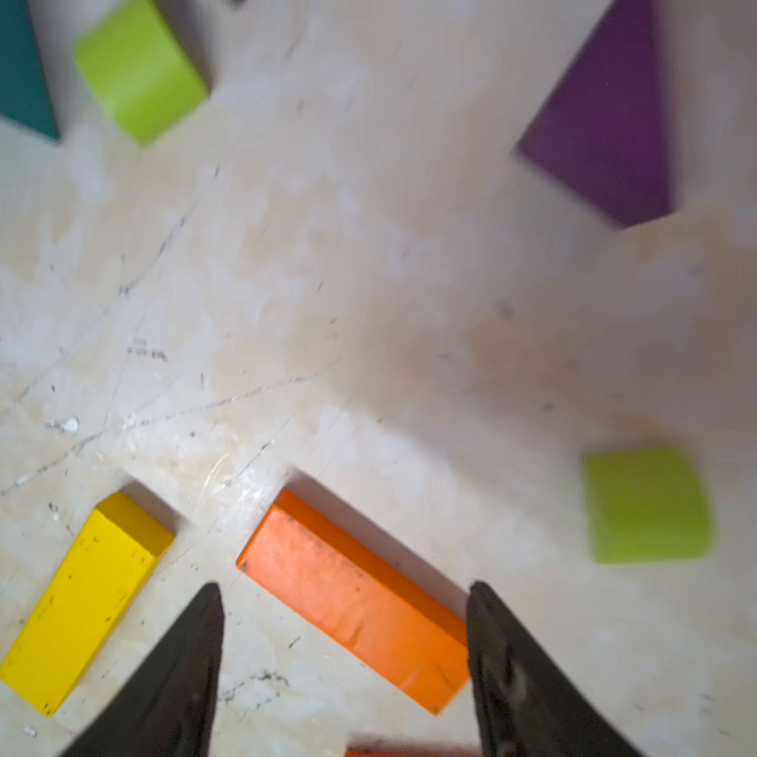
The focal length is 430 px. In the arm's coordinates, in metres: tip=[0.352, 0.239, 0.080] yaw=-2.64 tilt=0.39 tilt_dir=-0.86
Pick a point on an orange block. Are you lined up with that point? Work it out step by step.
Orange block: pixel (344, 590)
Where the gripper would land: (352, 504)
Offset right in the image ~ -0.002 m
Offset up in the image ~ -0.024 m
Image right, in the arm's axes = (cos(yaw), sin(yaw)) = (cos(-2.64), sin(-2.64)) = (-0.877, -0.481)
Image up, in the arm's axes = (-sin(yaw), cos(yaw)) = (0.481, -0.877)
Move = offset right * image right + offset up * image up = -0.002 * (-0.877, -0.481) + (-0.024) * (0.481, -0.877) = (-0.010, 0.022) m
New position = tip + move = (0.352, 0.239) + (-0.010, 0.022) = (0.342, 0.261) m
Distance to move = sqrt((-0.010)**2 + 0.022**2) = 0.024 m
Lined up (within 0.02 m)? 0.024 >= 0.02, so no
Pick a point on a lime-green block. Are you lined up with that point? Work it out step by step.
Lime-green block: pixel (139, 72)
Where the gripper would land: (352, 504)
Offset right in the image ~ -0.067 m
Offset up in the image ~ 0.134 m
Image right, in the arm's axes = (cos(yaw), sin(yaw)) = (cos(-2.64), sin(-2.64)) = (-0.877, -0.481)
Image up, in the arm's axes = (-sin(yaw), cos(yaw)) = (0.481, -0.877)
Move = offset right * image right + offset up * image up = -0.067 * (-0.877, -0.481) + 0.134 * (0.481, -0.877) = (0.123, -0.085) m
New position = tip + move = (0.352, 0.239) + (0.123, -0.085) = (0.475, 0.154) m
Distance to move = sqrt(0.123**2 + (-0.085)**2) = 0.150 m
Lined up (within 0.02 m)? 0.150 >= 0.02, so no
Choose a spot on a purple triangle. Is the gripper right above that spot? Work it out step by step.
Purple triangle: pixel (597, 132)
Where the gripper would land: (352, 504)
Offset right in the image ~ 0.062 m
Offset up in the image ~ 0.106 m
Image right, in the arm's axes = (cos(yaw), sin(yaw)) = (cos(-2.64), sin(-2.64)) = (-0.877, -0.481)
Image up, in the arm's axes = (-sin(yaw), cos(yaw)) = (0.481, -0.877)
Move = offset right * image right + offset up * image up = 0.062 * (-0.877, -0.481) + 0.106 * (0.481, -0.877) = (-0.003, -0.123) m
New position = tip + move = (0.352, 0.239) + (-0.003, -0.123) = (0.349, 0.116) m
Distance to move = sqrt((-0.003)**2 + (-0.123)**2) = 0.123 m
Lined up (within 0.02 m)? 0.123 >= 0.02, so no
